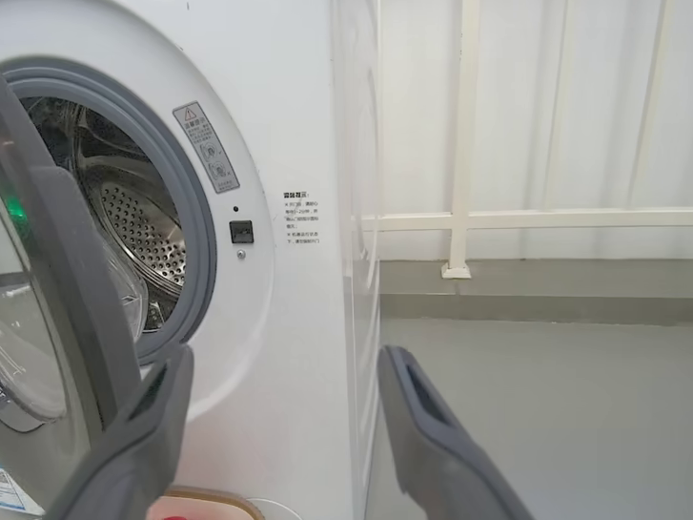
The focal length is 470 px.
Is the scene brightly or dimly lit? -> Brightly
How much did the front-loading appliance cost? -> Can't tell from the photo
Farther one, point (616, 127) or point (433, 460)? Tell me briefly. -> I'd go with point (616, 127).
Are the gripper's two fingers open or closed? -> Open
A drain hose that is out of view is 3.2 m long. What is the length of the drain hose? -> 3.2 m
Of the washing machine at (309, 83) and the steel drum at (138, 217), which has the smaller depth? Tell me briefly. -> The closer one is the washing machine.
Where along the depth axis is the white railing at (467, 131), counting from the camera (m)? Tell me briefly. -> 1.30 meters or so.
